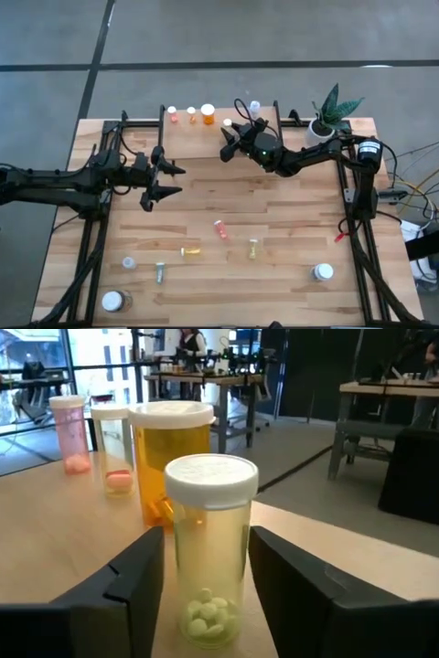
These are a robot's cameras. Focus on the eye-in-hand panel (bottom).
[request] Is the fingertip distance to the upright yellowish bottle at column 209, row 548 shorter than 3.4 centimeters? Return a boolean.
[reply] True
